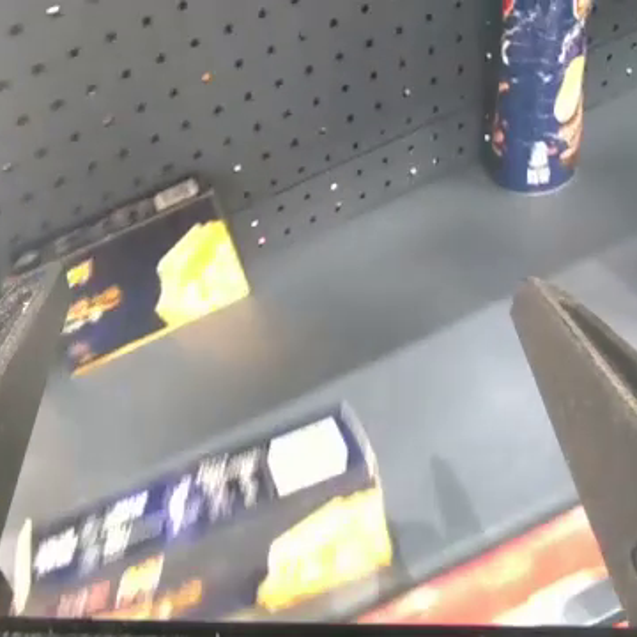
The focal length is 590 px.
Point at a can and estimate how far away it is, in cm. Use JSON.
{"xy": [533, 138], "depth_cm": 43.5}
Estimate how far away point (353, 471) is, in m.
0.223
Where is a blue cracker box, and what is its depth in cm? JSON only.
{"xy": [250, 531], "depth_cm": 22.9}
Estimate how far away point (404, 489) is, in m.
0.333
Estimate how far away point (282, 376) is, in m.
0.411
